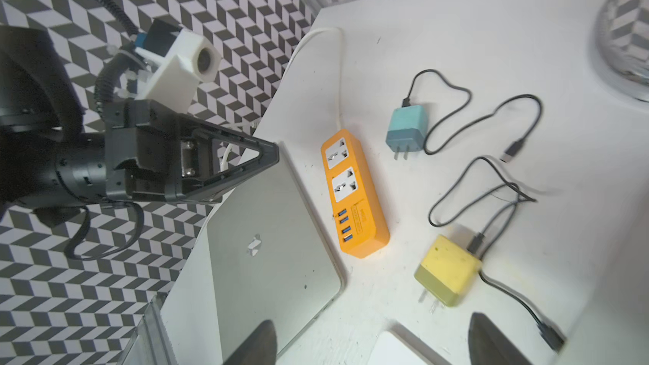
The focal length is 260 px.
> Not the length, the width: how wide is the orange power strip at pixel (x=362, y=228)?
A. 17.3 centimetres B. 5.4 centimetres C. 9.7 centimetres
B
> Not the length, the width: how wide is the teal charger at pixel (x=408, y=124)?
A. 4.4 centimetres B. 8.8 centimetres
A
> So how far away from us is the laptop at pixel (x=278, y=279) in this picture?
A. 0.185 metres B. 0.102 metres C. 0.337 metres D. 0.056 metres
C
